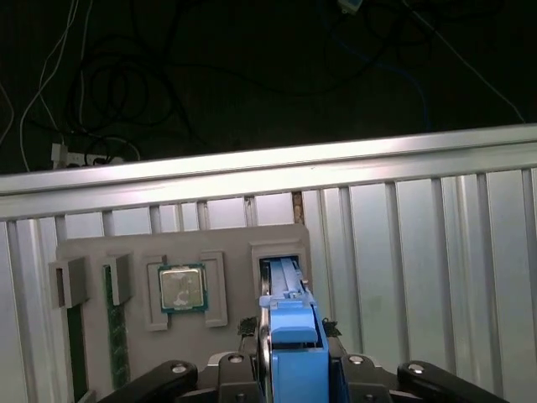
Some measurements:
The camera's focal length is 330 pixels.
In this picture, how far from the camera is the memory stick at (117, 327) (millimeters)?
roughly 255 millimeters
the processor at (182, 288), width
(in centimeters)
roughly 3.6 centimeters
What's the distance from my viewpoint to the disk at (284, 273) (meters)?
roughly 0.204 meters
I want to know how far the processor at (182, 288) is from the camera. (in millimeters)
roughly 257 millimeters
